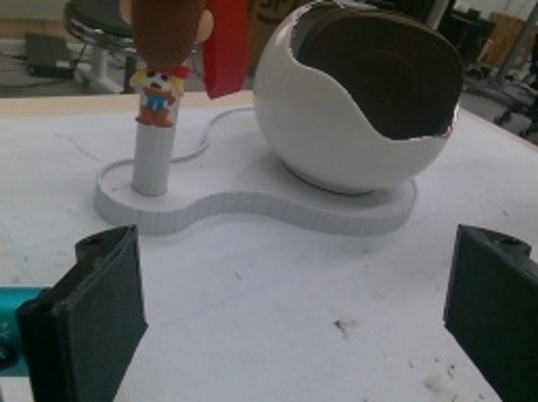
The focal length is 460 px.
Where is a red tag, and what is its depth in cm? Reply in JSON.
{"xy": [227, 47], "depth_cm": 21.8}
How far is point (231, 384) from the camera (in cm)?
18.6
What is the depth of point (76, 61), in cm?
196.1
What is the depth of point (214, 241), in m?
0.259
